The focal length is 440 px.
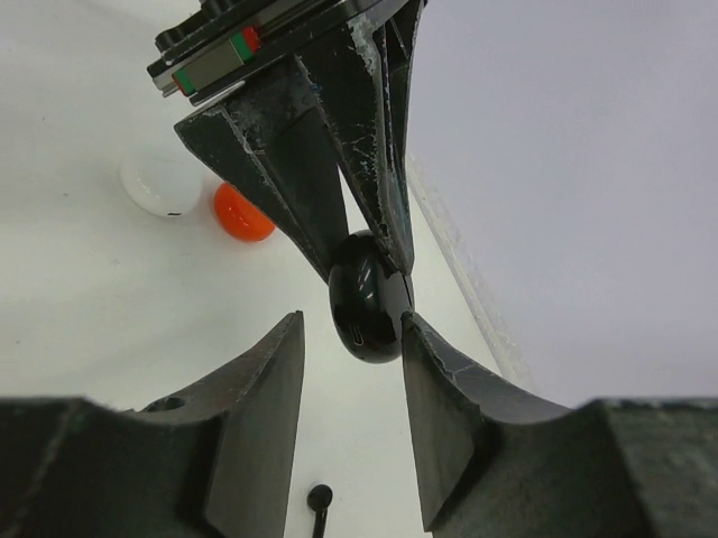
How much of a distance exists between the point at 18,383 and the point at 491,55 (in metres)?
0.534

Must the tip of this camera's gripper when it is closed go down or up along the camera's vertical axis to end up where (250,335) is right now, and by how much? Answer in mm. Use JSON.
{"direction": "down", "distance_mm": 25}

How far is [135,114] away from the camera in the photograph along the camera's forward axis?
0.946ft

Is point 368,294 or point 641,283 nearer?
point 368,294

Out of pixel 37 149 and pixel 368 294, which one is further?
pixel 37 149

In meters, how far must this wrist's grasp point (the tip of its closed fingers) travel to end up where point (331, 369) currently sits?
0.185

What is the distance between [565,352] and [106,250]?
18.96 inches

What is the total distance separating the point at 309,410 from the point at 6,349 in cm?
17.0

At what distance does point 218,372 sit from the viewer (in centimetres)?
9.3

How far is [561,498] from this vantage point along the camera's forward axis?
0.042m

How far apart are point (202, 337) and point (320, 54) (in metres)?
0.190

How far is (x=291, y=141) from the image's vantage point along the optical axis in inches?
5.83

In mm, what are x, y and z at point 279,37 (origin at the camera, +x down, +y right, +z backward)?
(-61, -21, -114)

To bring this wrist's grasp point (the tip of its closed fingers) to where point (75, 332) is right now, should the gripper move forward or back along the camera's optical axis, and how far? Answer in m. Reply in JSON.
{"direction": "forward", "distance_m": 0.057}

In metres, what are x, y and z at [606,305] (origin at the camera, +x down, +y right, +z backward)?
(0.039, 0.273, -0.480)

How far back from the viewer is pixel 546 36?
474mm

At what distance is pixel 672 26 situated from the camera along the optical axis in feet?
1.358

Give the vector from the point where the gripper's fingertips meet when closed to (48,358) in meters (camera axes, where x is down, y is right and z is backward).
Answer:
(0.022, -0.136, -0.044)

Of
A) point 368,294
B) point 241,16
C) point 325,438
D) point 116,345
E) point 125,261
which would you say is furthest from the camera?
point 325,438

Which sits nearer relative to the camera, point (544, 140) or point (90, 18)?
point (90, 18)

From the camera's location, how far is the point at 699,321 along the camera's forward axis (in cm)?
43.6

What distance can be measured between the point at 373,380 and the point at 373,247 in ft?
0.749

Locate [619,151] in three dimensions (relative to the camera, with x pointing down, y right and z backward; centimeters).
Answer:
(-12.4, 27.2, -45.2)

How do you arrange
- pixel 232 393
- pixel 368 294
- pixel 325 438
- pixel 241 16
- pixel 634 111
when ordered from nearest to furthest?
pixel 232 393 < pixel 241 16 < pixel 368 294 < pixel 325 438 < pixel 634 111

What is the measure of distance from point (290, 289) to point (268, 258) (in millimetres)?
28

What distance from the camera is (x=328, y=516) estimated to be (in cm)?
26.8

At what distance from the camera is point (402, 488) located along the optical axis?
0.327 m
